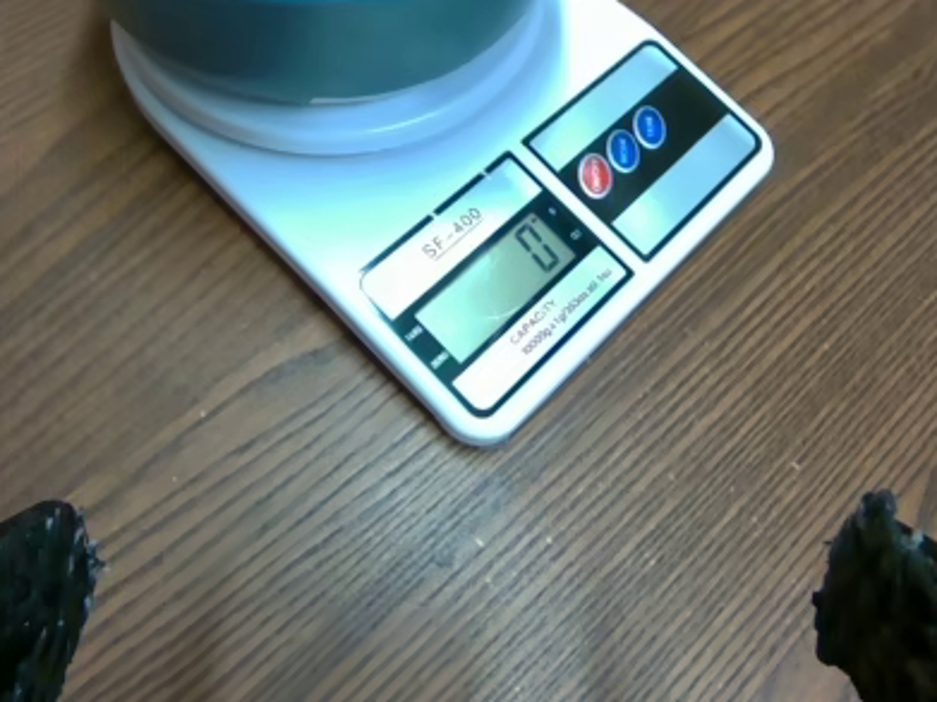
Could you tell me whether the display would fit into a gap 0.046 m wide? True or false?
Answer: True.
Please tell me the depth of the white scale as seen from the camera. Use meters. Digits only.
Answer: 0.240
